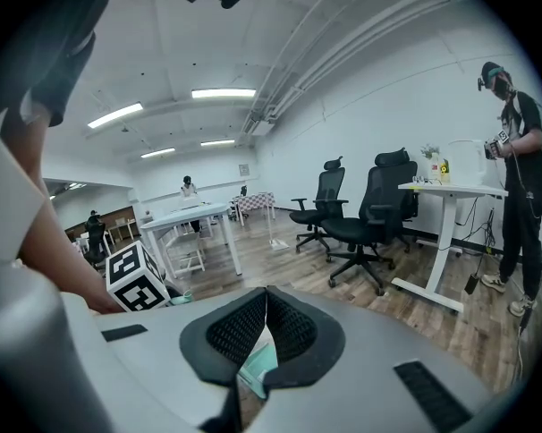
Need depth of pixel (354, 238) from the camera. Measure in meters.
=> From where the picture was taken, pixel (354, 238) is about 0.801 m away.
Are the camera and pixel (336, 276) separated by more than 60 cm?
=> yep
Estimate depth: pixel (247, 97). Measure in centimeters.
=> Pixel (247, 97) lies at roughly 290.3 cm from the camera.
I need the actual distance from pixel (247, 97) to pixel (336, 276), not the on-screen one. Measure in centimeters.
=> The estimated distance from pixel (336, 276) to pixel (247, 97) is 431.6 cm.
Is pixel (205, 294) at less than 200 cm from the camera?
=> yep
